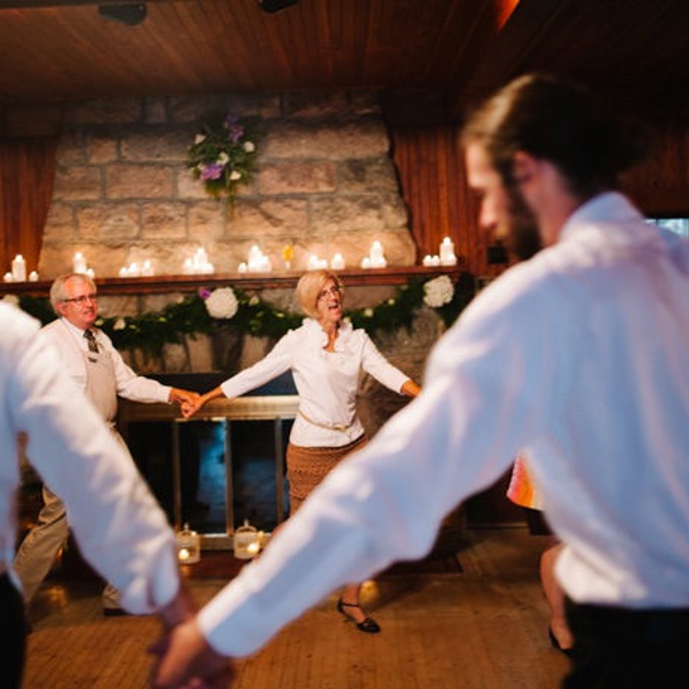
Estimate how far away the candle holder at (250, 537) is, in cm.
442.2
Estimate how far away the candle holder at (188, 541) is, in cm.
435.9
